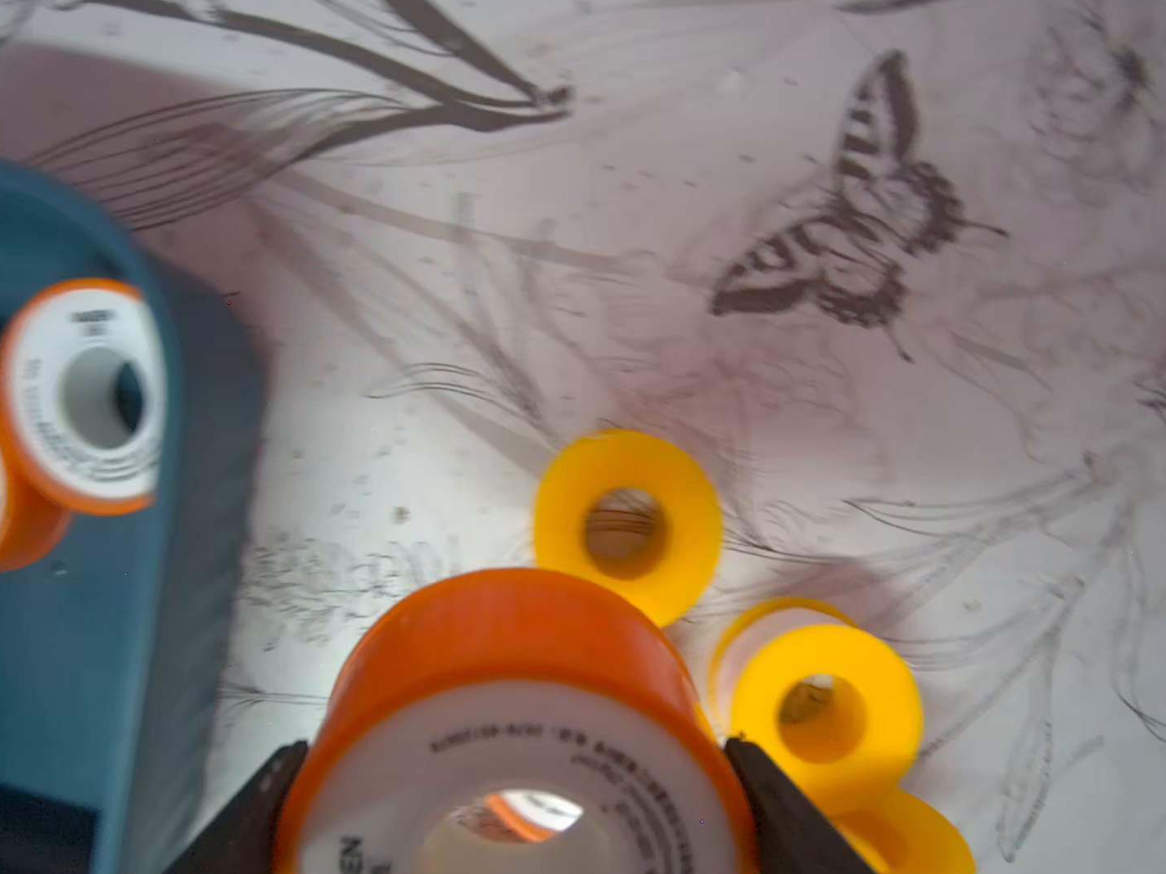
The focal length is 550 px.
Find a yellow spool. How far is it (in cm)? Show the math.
Pixel: (613, 461)
Opposite edges: (545, 475), (717, 561)
Size in pixels = √((717 - 545)² + (561 - 475)²) = 192 px
Real size ≈ 5.8 cm
Depth = focal length · real size / size in pixels = 550 · 5.8 / 192 = 16.6 cm
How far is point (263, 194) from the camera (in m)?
0.193
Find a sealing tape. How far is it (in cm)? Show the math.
Pixel: (515, 682)
Opposite edges: (303, 766), (729, 766)
Size in pixels = 729 - 303 = 426 px
Real size ≈ 5.5 cm
Depth = focal length · real size / size in pixels = 550 · 5.5 / 426 = 7.1 cm
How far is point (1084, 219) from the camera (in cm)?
17.4
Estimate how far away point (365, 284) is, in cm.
19.3
